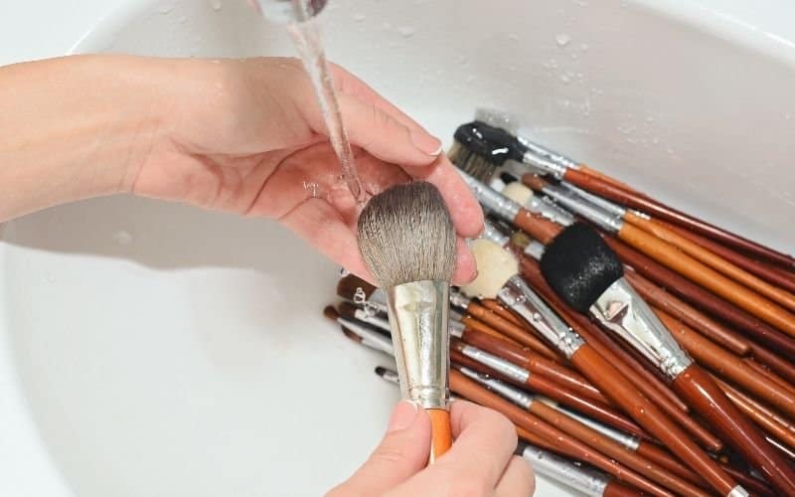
object length the silver metal ferrule @ x=421, y=340:
5.3 centimetres
the silver metal ferrule @ x=421, y=340 depth from viewpoint:
59.7 centimetres
the silver metal ferrule @ x=421, y=340 width across:
2.4 centimetres
